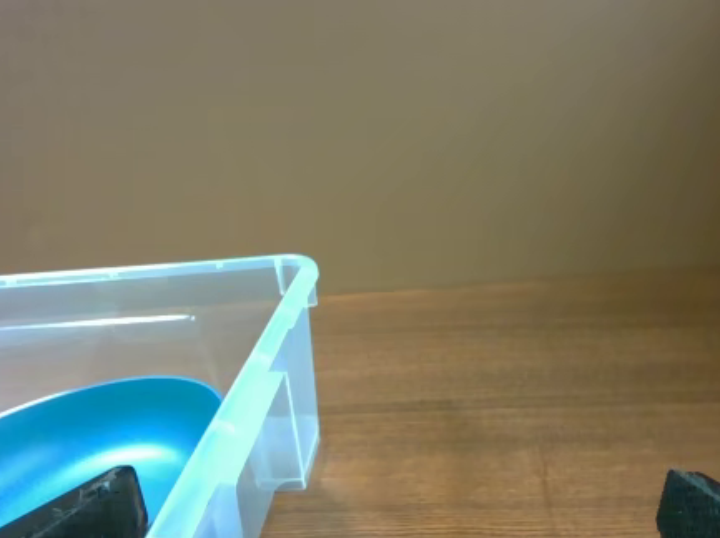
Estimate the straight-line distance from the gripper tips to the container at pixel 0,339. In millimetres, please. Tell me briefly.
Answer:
It's 444 mm.
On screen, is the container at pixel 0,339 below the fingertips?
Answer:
No.
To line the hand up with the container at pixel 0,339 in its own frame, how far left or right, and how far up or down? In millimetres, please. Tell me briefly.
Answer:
Go 318 mm left and 127 mm down.
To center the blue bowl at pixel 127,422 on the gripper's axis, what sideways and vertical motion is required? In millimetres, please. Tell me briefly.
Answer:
It's 193 mm left and 152 mm down.
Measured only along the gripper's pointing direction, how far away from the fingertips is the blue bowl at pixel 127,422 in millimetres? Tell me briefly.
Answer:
Around 215 mm forward.
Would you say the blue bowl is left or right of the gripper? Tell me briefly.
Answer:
left
